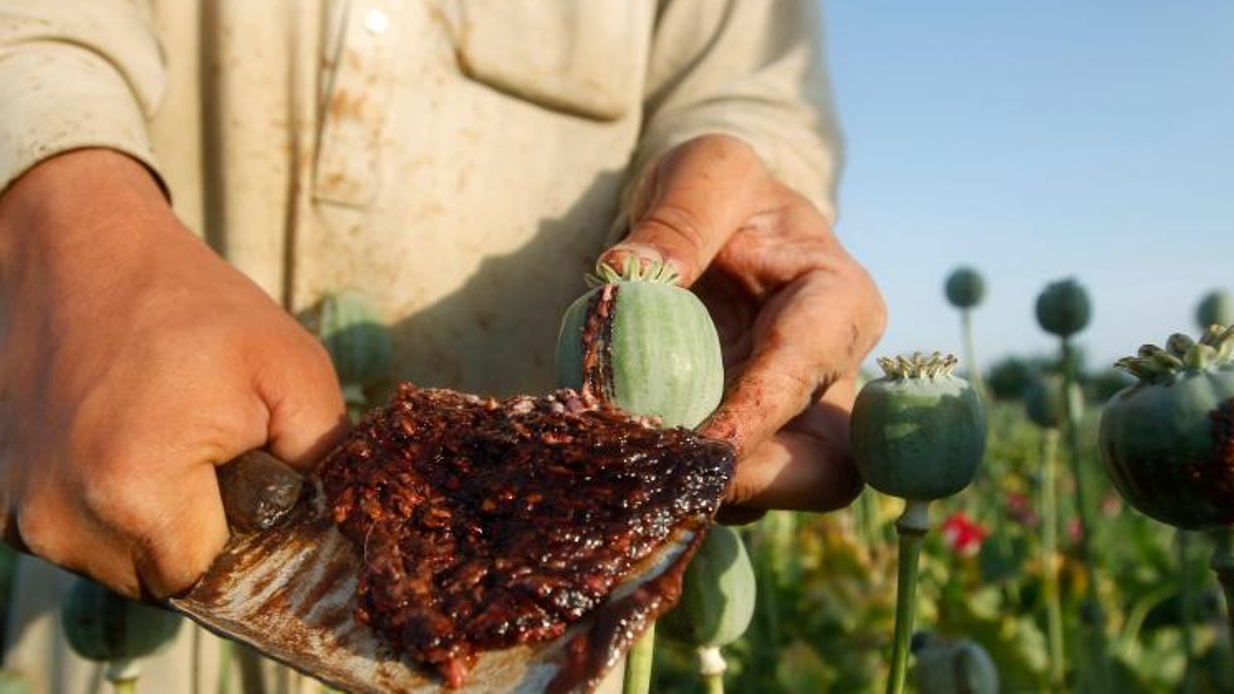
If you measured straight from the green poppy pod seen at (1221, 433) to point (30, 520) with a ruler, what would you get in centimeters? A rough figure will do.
~30 centimeters

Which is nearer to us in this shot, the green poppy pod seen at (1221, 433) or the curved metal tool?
the green poppy pod

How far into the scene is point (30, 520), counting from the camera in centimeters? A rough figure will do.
~35 centimeters

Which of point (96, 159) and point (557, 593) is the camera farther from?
point (96, 159)

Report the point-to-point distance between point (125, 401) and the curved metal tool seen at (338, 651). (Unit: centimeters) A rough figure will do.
~10 centimeters

